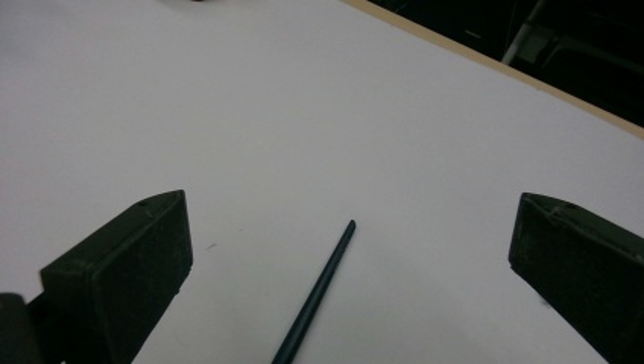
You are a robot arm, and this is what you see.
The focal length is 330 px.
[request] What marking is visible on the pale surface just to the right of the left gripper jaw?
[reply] There is a small, dark, streak-like mark.
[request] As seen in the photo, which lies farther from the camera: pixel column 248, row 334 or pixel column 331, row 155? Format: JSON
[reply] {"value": "pixel column 331, row 155"}
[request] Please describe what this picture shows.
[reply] The picture shows a slender, dark, tapered stick lying on a pale surface between the two dark jaws of a gripper.
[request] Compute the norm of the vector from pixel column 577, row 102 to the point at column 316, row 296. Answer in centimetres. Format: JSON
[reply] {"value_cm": 43.9}
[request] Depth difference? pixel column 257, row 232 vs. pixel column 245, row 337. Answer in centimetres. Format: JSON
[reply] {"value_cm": 3.9}
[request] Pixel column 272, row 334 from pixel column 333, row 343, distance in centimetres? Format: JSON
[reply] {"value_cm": 3.0}
